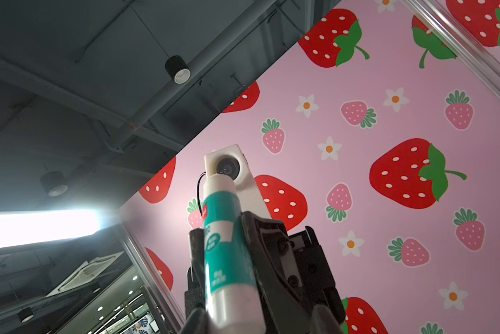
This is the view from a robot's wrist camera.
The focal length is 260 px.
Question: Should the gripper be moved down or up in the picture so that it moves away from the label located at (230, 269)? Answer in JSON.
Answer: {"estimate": "down"}

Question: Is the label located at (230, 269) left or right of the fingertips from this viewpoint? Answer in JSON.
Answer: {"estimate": "left"}

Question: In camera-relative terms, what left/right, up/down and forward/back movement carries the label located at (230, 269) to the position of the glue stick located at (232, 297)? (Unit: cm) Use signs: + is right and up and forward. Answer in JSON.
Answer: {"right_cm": 0.2, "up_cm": -0.7, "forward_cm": -0.7}

